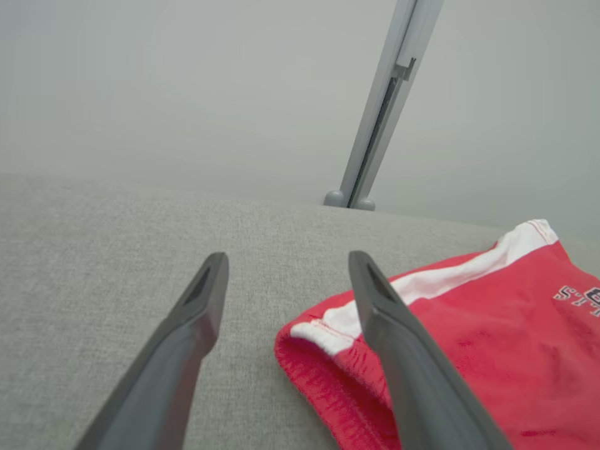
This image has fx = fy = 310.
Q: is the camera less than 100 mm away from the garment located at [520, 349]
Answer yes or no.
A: no
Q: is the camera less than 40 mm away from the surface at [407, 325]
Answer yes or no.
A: no
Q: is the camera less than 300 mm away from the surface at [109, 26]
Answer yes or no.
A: no
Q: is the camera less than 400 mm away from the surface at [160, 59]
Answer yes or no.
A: no
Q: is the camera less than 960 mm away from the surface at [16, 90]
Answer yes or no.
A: yes
